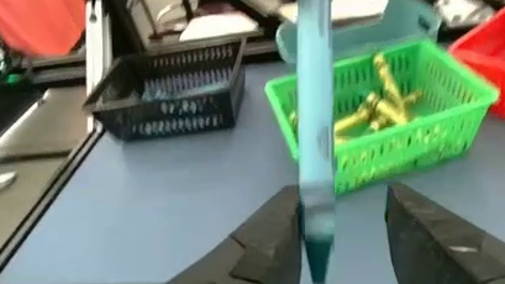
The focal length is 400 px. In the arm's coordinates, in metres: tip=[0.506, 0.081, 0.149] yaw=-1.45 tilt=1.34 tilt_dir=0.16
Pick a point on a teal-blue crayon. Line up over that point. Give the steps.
Teal-blue crayon: pixel (314, 104)
Spot straight below the gripper: (343, 207)
Offset right in the image ≈ -0.003 m
Offset up in the image ≈ 0.006 m
Image right, in the arm's axes = (cos(yaw), sin(yaw)) = (cos(-1.45), sin(-1.45)) = (0.121, -0.993)
Image up, in the arm's axes = (-sin(yaw), cos(yaw)) = (0.993, 0.121)
Move = offset right * image right + offset up * image up = -0.003 * (0.121, -0.993) + 0.006 * (0.993, 0.121) = (0.006, 0.004) m
Target = tip + move = (0.506, 0.081) + (0.006, 0.004) = (0.512, 0.085) m
Distance to move = sqrt(0.006^2 + 0.004^2) = 0.007 m
Lined up already (within 0.02 m)? 0.007 < 0.02, so yes
